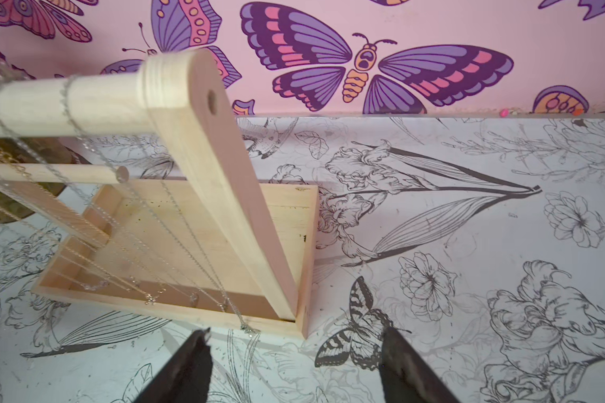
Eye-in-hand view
Q1. Which direction on screen, down or up, brings the round bar near column 108, row 111 to the pale wooden jewelry display stand near column 250, row 221?
Options: down | up
A1. down

Q2. In this photo, with respect to the pale wooden jewelry display stand near column 250, row 221, does the round bar near column 108, row 111 appear left or right?
Options: left | right
A2. left

Q3. The round bar near column 108, row 111 is the goal; which way does the pale wooden jewelry display stand near column 250, row 221 move relative to the camera: farther or closer?
Options: closer | farther
A3. closer

